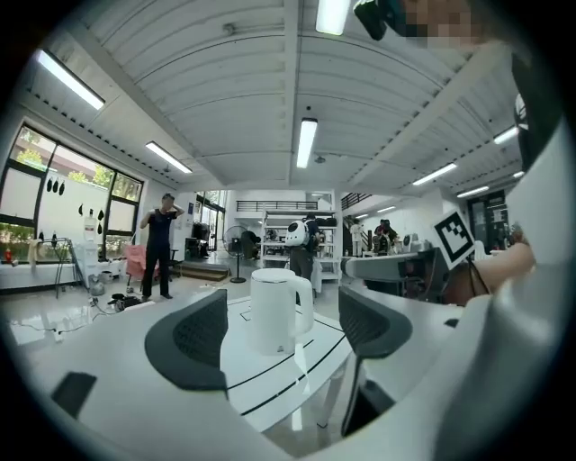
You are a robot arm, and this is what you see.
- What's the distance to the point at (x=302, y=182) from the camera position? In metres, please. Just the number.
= 3.945
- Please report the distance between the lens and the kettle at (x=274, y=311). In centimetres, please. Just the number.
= 32.2
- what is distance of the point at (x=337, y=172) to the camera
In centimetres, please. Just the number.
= 335.7
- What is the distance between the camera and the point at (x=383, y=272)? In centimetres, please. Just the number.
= 13.8
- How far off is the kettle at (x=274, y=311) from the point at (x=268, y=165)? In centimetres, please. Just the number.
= 325.3
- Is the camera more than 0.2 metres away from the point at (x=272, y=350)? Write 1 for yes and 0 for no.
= 1
